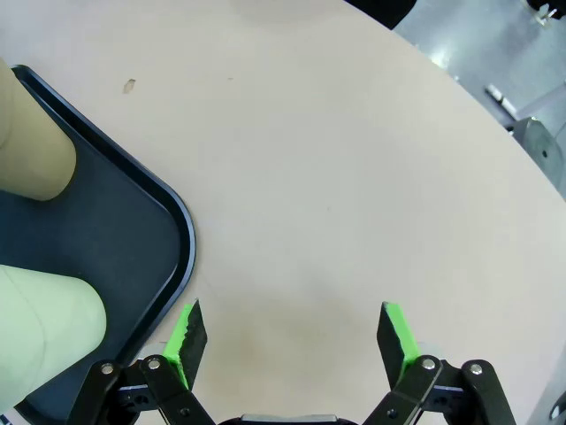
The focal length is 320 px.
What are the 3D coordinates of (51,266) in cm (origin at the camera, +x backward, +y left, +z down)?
(-22.3, 20.0, 3.8)

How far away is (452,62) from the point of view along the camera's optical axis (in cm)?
143.2

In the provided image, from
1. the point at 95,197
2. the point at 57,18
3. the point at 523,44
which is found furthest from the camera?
the point at 523,44

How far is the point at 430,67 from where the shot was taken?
30.8 centimetres

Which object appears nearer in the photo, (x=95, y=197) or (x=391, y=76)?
(x=95, y=197)

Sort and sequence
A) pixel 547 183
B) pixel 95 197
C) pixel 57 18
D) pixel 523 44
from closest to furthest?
pixel 95 197
pixel 57 18
pixel 547 183
pixel 523 44

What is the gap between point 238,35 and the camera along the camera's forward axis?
0.922ft

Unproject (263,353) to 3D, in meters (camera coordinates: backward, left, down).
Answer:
(-0.240, 0.016, 0.103)

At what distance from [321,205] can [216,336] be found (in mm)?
136

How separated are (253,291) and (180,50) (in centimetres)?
23.7

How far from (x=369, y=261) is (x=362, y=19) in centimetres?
26.9

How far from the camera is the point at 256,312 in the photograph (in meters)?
0.24

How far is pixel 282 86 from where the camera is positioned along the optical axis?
0.28 m

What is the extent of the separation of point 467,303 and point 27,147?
38.8 centimetres

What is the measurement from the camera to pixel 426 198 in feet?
0.92

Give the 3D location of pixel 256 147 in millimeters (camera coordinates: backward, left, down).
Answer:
(-265, 24, -64)

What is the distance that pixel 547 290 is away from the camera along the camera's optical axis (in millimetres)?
288

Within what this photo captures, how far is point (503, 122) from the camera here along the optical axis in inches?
56.18

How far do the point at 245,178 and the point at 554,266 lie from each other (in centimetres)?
38.4

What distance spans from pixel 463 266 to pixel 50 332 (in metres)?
0.33

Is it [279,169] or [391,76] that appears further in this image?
[391,76]

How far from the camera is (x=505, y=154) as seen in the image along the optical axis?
1.002ft

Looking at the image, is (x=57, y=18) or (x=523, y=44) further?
(x=523, y=44)
